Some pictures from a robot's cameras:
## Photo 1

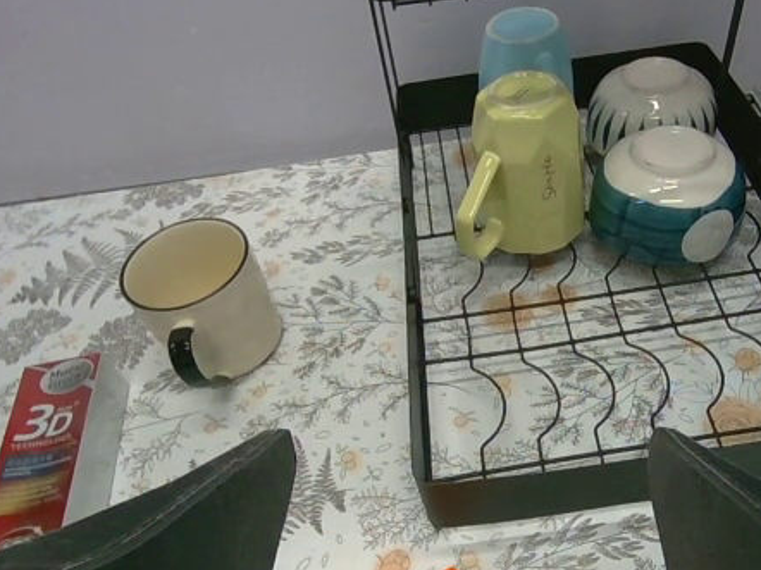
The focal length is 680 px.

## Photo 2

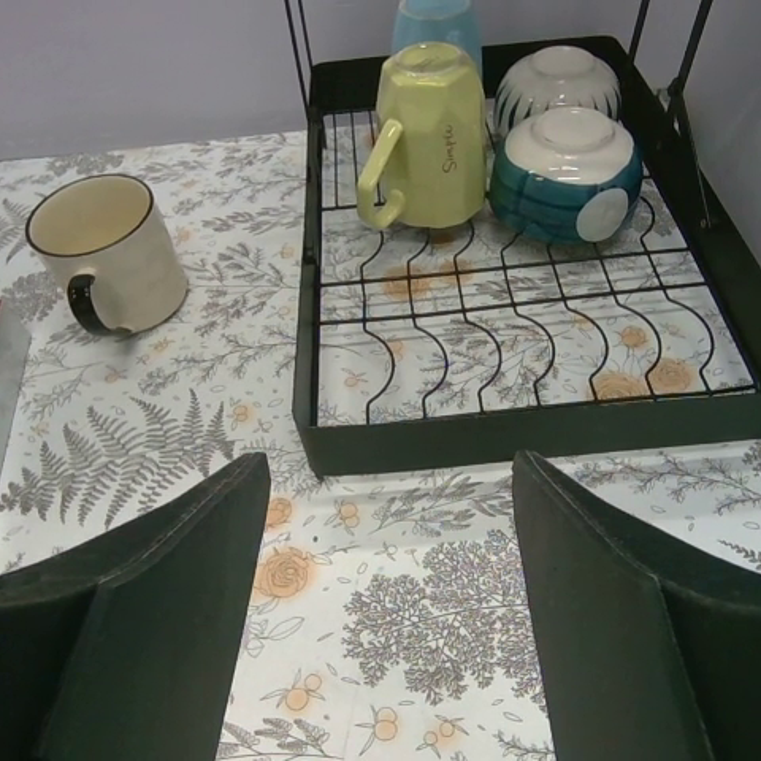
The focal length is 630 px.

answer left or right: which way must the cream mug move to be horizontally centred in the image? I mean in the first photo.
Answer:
right
